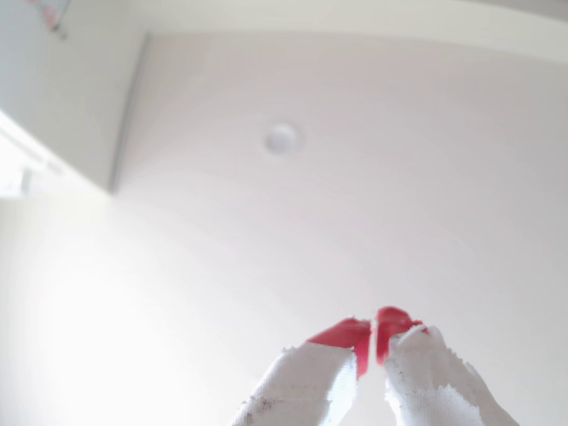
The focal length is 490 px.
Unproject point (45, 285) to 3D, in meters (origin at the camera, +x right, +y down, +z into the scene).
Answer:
(-0.347, 0.101, 0.603)

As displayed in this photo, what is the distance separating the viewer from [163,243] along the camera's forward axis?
594 mm

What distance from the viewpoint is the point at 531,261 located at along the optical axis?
1.787ft

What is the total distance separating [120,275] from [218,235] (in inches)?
5.71

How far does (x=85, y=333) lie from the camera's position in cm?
58.4

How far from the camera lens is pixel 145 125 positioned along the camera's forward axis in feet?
2.062

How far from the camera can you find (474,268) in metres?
0.552

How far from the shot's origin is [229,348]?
22.15 inches

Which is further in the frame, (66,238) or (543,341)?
(66,238)

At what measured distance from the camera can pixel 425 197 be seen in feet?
1.884

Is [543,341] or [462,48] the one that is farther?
[462,48]

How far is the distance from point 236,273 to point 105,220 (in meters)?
0.197

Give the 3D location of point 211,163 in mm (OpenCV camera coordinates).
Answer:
(-93, -63, 607)

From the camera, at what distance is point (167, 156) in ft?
2.018

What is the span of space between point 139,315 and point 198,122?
0.261m

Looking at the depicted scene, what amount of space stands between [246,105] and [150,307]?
0.941ft

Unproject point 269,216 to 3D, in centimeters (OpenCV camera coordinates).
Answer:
(-1.8, 0.4, 58.8)

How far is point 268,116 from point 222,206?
0.128 meters

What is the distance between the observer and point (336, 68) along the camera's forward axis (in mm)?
620

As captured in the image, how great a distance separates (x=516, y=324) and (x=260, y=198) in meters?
0.353
